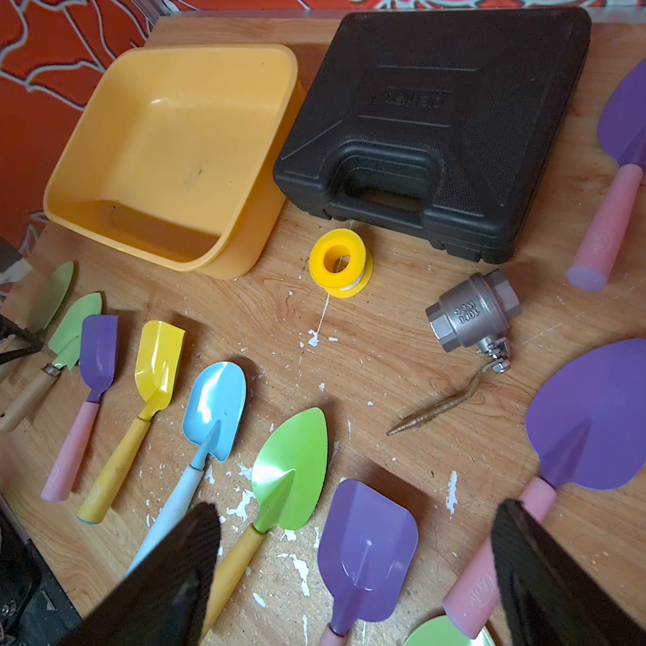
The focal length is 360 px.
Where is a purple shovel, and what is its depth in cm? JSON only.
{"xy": [369, 539], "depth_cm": 28.3}
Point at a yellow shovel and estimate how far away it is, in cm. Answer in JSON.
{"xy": [160, 337], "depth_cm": 41.1}
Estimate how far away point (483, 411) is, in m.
0.287
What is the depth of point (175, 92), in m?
0.538
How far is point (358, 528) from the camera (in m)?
0.286
